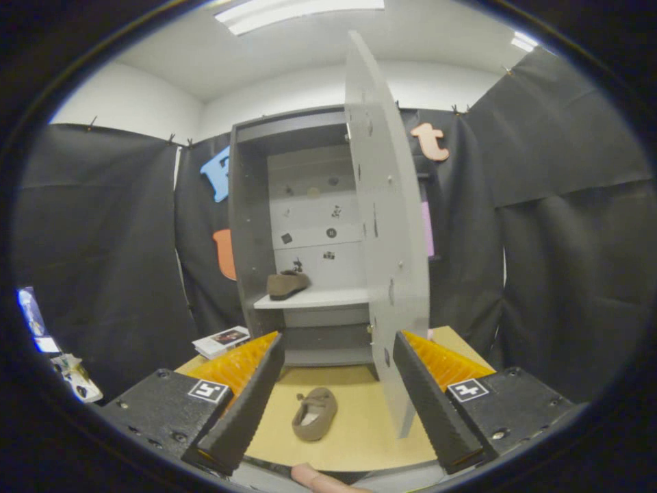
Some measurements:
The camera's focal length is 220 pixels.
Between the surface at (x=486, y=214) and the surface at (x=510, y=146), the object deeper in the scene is the surface at (x=486, y=214).
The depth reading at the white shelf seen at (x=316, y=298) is 58 centimetres.
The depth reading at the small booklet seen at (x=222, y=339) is 69 centimetres.
